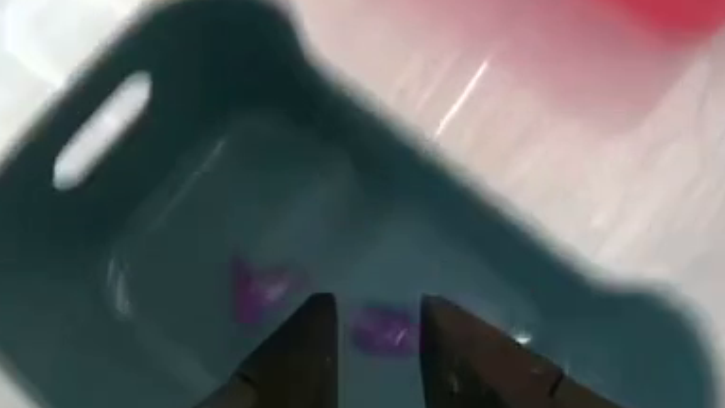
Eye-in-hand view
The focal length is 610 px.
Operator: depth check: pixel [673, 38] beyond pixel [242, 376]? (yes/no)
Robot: Yes
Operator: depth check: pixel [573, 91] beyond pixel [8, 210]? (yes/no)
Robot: Yes
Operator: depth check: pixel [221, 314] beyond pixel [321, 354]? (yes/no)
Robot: Yes
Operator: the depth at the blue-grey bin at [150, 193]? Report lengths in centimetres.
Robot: 18.3 cm
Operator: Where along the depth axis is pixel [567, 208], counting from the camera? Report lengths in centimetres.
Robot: 19.3 cm
